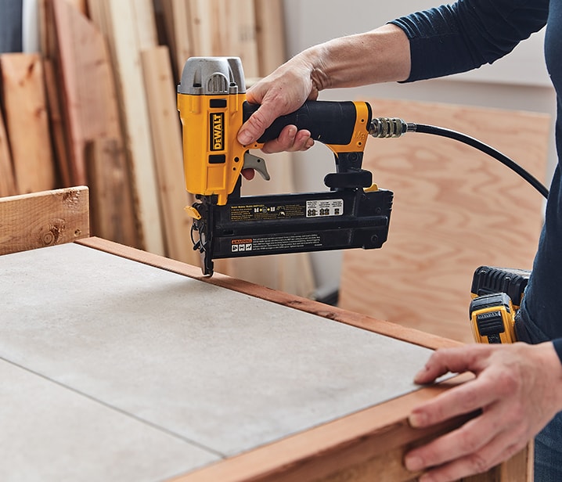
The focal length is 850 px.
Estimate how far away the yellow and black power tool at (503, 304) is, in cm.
151.3
